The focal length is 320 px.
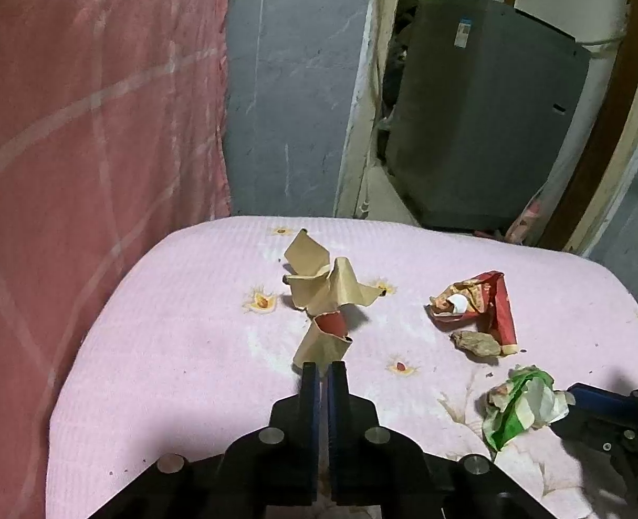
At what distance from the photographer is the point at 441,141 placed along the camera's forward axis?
939 mm

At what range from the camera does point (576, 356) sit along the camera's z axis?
158mm

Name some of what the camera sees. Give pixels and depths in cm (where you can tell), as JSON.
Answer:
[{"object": "pink cloth-covered table", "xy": [191, 334], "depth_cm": 13.7}, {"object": "grey appliance", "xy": [480, 114], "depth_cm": 81.4}, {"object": "red wrapper", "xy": [474, 303], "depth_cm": 15.9}, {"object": "pink checked cloth", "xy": [28, 172]}]

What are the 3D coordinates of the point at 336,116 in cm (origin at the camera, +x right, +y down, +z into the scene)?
(2.8, -23.8, 49.7)

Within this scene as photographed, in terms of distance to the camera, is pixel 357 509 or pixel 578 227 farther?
pixel 578 227

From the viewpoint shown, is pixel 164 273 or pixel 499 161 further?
pixel 499 161

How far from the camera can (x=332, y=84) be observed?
459mm

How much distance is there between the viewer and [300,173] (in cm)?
56.3

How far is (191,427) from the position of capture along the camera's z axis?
105mm

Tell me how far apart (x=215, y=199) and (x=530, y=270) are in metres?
0.370

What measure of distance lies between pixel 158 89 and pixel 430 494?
0.888 feet

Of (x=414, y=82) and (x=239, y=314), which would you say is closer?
(x=239, y=314)

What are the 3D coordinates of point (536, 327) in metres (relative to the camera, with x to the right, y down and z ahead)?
(0.146, 0.042, 0.176)

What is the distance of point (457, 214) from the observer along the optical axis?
108.5cm

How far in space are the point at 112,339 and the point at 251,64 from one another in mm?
445

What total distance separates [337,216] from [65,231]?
21.38 inches

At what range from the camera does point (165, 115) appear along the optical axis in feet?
0.718

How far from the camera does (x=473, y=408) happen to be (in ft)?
0.430
